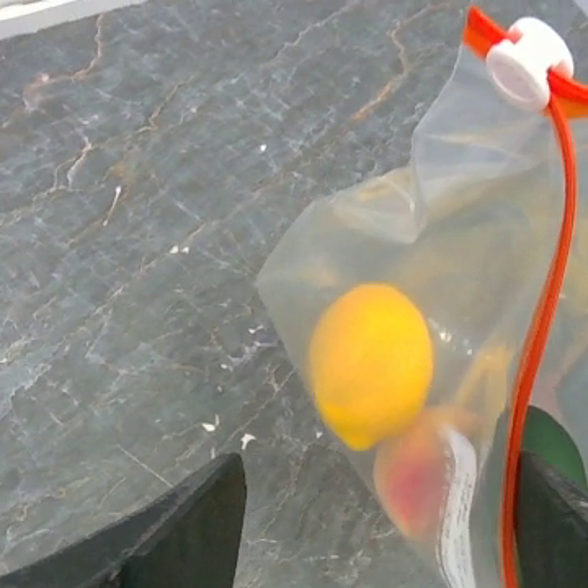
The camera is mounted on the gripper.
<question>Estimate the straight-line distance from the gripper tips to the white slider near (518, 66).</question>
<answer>Approx. 9.0cm.</answer>
